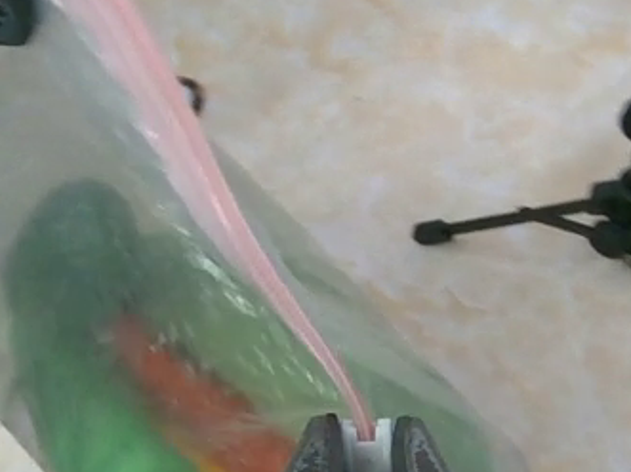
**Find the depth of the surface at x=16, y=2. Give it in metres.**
~0.179m

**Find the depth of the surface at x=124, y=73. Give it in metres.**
~0.162m

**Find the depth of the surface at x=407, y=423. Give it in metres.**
~0.133m

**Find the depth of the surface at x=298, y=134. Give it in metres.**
~0.528m

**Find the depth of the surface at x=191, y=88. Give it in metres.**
~0.561m

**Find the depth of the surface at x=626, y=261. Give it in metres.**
~0.446m

